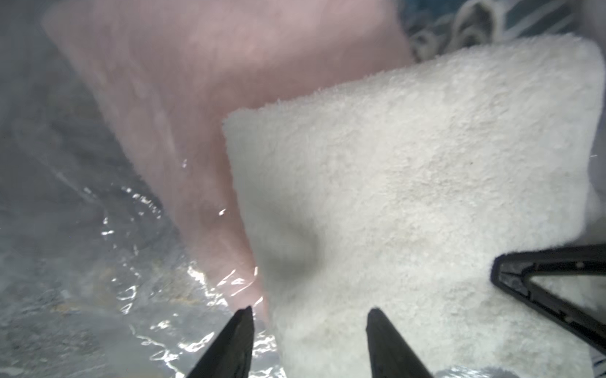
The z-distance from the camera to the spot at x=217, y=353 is 2.9 inches.
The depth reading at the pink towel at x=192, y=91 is 4.8 inches.
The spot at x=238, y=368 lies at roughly 3.2 inches from the camera.
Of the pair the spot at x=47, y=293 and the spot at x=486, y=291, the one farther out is the spot at x=486, y=291.
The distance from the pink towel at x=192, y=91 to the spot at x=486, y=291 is 7.5 inches.
